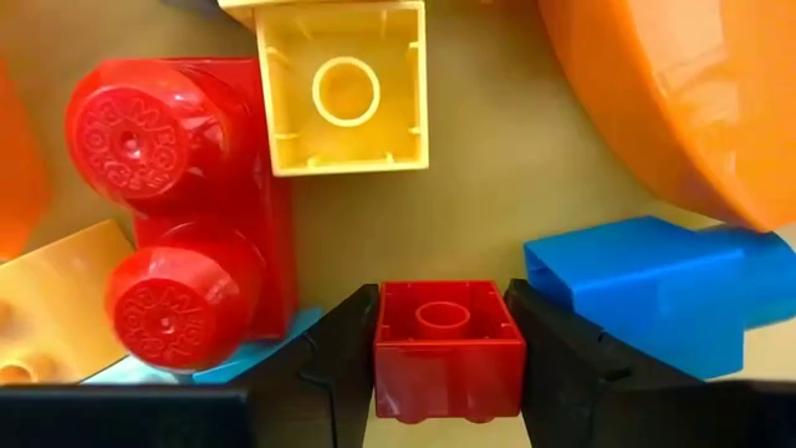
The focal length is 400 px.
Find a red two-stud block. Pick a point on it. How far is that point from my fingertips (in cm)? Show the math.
Where the fingertips would meet: pixel (438, 298), depth ≈ 11.0 cm
Red two-stud block: pixel (449, 344), depth ≈ 7.6 cm
Forward = object depth - fingertip depth = 7.6 - 11.0 = -3.4 cm
Right of the fingertips ≈ -0.1 cm
Down from the fingertips ≈ 0.3 cm
Total distance = √(forward² + right² + down²) = √((-3.4)² + (-0.1)² + 0.3²) = 3.4 cm
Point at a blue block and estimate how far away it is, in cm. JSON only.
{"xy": [673, 285], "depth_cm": 8.1}
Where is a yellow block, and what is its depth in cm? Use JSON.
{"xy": [59, 346], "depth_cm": 9.2}
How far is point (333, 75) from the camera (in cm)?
8.2
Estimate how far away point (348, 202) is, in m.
0.11
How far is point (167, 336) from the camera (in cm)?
7.5
